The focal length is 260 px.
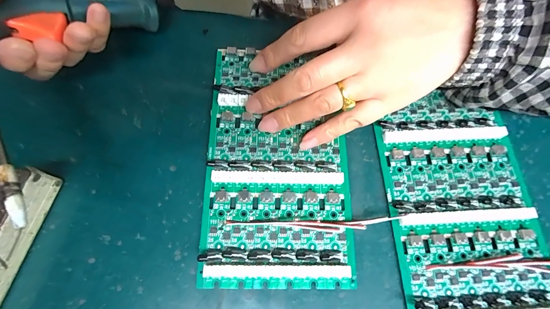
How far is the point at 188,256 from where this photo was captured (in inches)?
7.09

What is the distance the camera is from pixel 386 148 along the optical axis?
0.681ft

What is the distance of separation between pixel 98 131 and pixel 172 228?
99 millimetres

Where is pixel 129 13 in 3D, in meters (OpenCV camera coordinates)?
(-0.115, -0.111, 0.206)

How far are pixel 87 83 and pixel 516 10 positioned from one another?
307 mm

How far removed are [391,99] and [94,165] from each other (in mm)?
221

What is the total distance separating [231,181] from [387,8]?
0.496 ft

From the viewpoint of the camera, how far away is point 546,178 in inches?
8.08

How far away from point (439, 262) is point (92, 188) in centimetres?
25.2

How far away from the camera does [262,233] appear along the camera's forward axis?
183 mm

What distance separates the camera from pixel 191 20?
0.796ft

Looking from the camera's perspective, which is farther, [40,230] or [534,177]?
[534,177]

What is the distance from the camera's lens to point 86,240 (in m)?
0.18

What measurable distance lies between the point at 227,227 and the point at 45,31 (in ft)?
0.56

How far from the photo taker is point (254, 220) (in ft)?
0.61

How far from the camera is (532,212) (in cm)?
18.8

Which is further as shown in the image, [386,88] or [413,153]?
[413,153]

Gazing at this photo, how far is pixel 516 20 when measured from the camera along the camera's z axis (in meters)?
0.16

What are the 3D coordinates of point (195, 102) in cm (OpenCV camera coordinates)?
(-6.6, -4.3, 21.7)

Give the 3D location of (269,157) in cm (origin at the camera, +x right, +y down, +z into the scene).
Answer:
(-0.4, 0.2, 20.1)

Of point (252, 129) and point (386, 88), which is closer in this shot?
point (386, 88)
